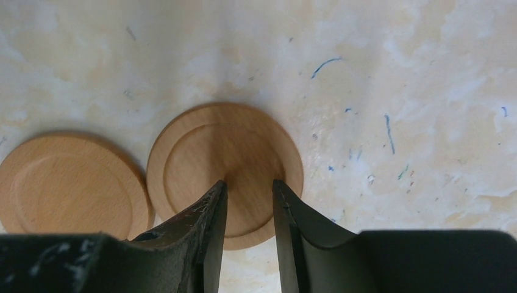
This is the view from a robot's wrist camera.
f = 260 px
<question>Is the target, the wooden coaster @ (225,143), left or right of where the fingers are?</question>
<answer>left</answer>
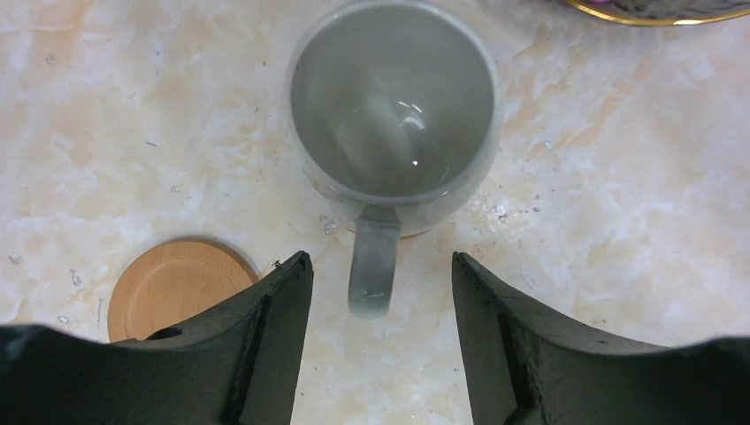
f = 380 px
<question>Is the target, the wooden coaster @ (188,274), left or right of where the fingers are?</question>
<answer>left</answer>
